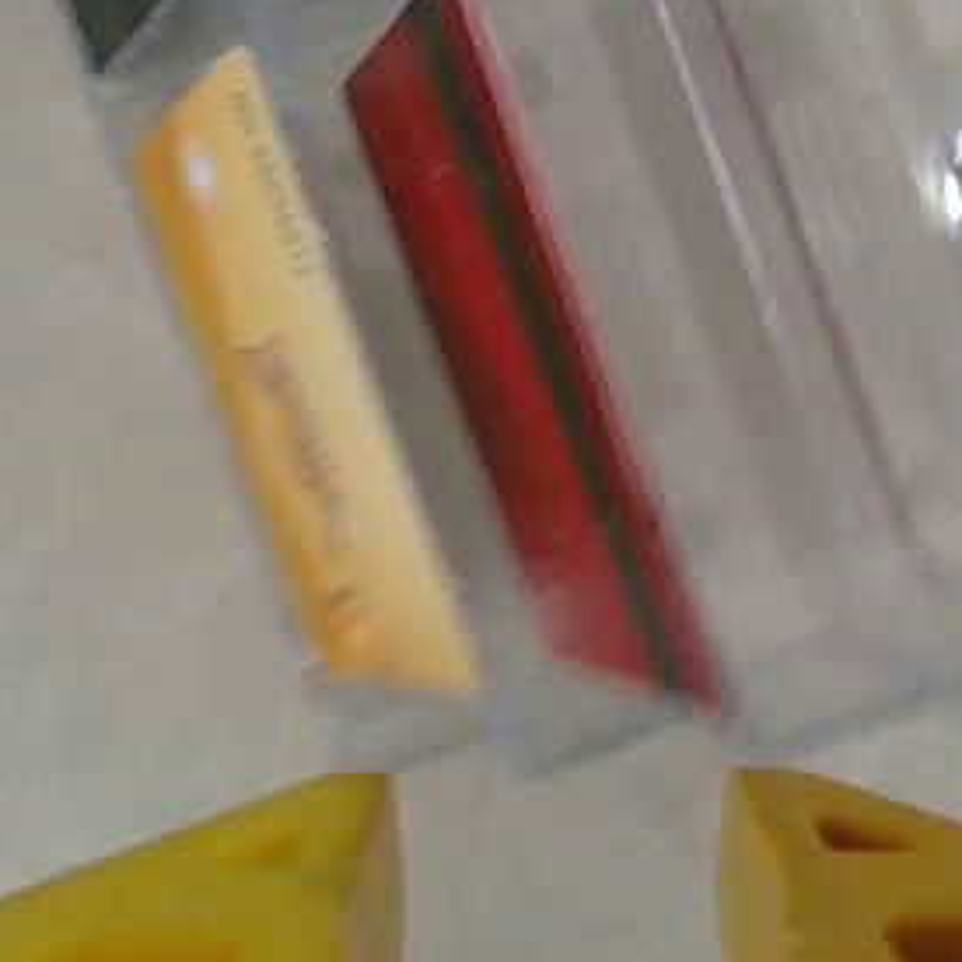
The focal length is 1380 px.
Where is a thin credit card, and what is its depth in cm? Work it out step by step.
Pixel: (432, 106)
Opposite edges: (399, 20), (642, 683)
Apparent size = √((642 − 399)² + (683 − 20)²) = 706 px
Physical size ≈ 8.5 cm
Distance from the camera = focal length × physical size ÷ apparent size = 1380 × 8.5 ÷ 706 = 16.6 cm
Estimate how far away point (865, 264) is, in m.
0.22
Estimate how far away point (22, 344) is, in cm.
21.8
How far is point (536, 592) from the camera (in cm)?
18.6
